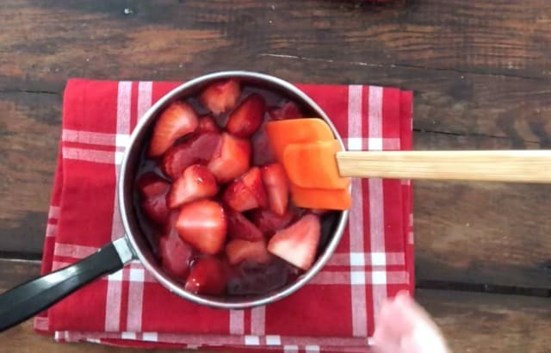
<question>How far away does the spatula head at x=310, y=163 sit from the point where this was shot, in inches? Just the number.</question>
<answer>29.5</answer>
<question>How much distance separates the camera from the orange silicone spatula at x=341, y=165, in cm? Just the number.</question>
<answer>73.6</answer>
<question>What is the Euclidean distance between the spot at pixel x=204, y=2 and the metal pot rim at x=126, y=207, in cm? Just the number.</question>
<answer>19.2</answer>
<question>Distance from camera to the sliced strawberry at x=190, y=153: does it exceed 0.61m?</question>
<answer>Yes.</answer>
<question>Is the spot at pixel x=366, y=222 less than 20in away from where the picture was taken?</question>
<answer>No.</answer>
